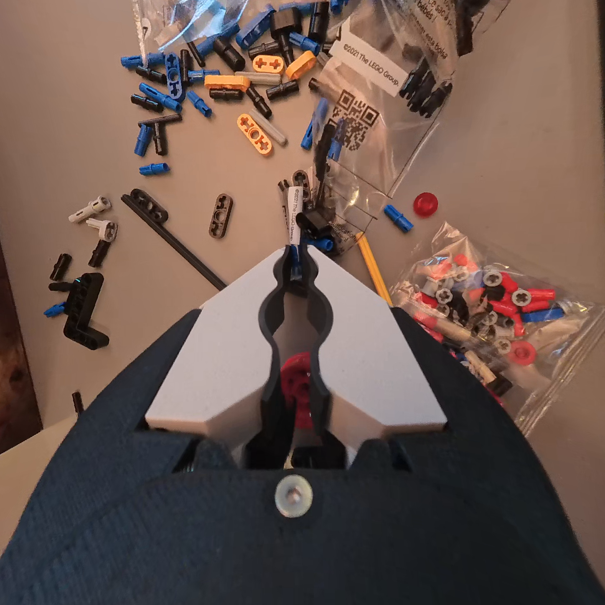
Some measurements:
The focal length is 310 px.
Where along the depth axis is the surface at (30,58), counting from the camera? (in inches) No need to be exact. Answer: Around 6 in
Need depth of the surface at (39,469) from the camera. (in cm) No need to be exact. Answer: Around 20 cm
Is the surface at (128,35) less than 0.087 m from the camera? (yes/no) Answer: No
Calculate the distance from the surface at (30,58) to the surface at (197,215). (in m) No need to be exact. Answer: Around 0.13 m
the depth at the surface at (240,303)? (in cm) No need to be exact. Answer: Around 10 cm
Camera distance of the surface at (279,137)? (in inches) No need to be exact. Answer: Around 6 in
